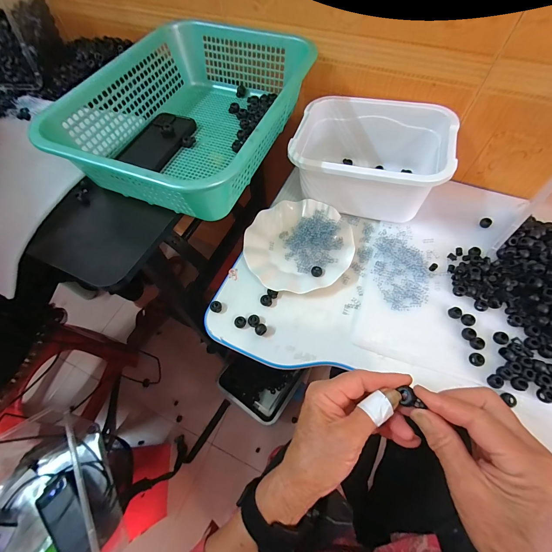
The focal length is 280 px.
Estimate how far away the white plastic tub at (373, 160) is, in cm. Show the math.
Endpoints: (289, 159), (458, 160)
True size ≈ 30.2 cm
Size in the image = √((458 - 289)² + (160 - 159)²) = 169 px
Distance = focal length × true size / size in the image = 280 × 30.2 / 169 = 50.0 cm
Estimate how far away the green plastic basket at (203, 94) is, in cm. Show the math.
Endpoints: (227, 25), (122, 195)
True size ≈ 32.3 cm
Size in the image = √((227 - 122)² + (195 - 25)²) = 200 px
Distance = focal length × true size / size in the image = 280 × 32.3 / 200 = 45.2 cm
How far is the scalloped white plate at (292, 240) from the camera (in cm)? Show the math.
Endpoints: (243, 246), (354, 246)
True size ≈ 19.3 cm
Size in the image = 354 - 243 = 111 px
Distance = focal length × true size / size in the image = 280 × 19.3 / 111 = 48.7 cm
